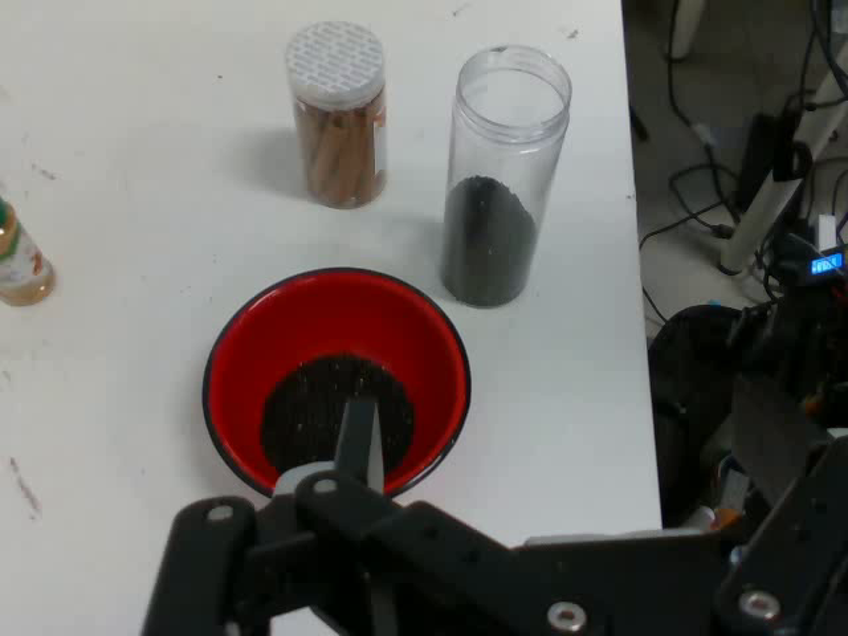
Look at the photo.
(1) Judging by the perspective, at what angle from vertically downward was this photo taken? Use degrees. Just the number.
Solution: 30
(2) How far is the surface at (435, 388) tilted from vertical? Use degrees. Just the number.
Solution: 24
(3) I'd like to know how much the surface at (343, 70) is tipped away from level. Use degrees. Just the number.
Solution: 1
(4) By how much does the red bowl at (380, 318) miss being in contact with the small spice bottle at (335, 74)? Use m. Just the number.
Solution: 0.093
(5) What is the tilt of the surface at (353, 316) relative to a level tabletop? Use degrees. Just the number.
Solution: 66
